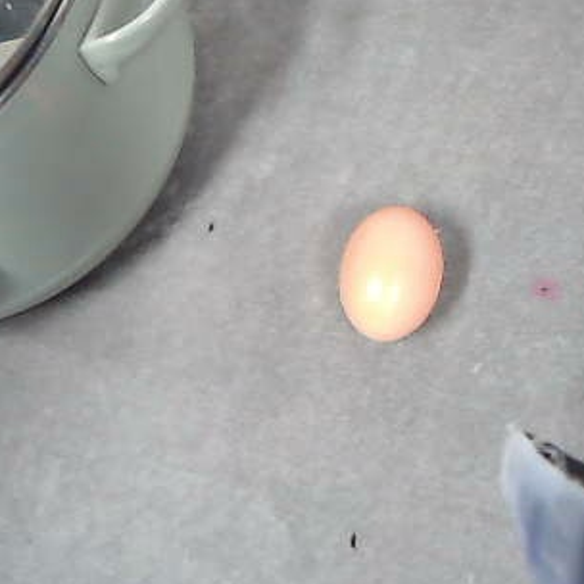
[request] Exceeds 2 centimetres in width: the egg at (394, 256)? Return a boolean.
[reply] true
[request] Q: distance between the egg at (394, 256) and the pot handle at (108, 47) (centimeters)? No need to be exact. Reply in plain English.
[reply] About 14 centimetres apart.
